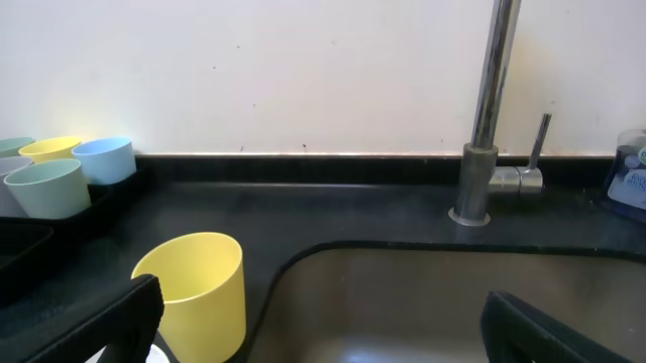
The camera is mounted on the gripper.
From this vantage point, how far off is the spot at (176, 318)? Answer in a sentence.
The picture puts the spot at (176, 318) at a depth of 211 mm.

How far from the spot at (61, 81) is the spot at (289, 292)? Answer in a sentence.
The spot at (289, 292) and the spot at (61, 81) sit about 480 mm from each other.

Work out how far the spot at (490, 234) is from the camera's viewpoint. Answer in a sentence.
Looking through the camera, the spot at (490, 234) is about 386 mm away.

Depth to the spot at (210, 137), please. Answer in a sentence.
Relative to the camera, the spot at (210, 137) sits at a depth of 512 mm.

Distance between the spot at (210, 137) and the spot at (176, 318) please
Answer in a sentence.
From the spot at (210, 137) to the spot at (176, 318) it is 349 mm.

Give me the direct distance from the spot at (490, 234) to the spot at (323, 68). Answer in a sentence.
Taking depth into account, the spot at (490, 234) and the spot at (323, 68) are 300 mm apart.

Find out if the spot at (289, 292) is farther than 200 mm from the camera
yes

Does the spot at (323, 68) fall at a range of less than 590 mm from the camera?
yes

